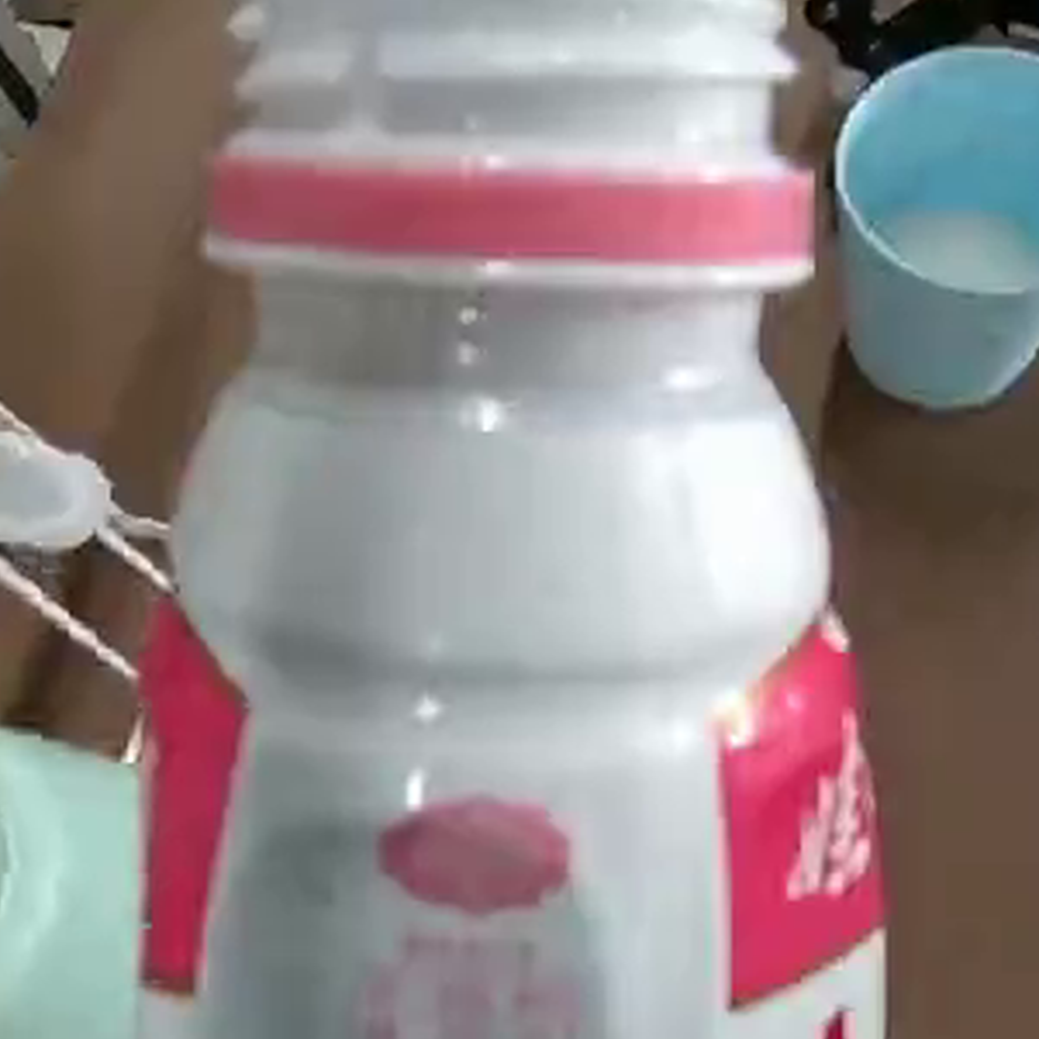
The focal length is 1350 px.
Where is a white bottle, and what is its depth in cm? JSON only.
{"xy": [512, 964], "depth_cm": 7.9}
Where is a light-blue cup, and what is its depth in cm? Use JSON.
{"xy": [995, 136], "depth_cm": 37.5}
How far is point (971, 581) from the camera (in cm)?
38.7
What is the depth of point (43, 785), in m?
0.224
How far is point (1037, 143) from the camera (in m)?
0.370
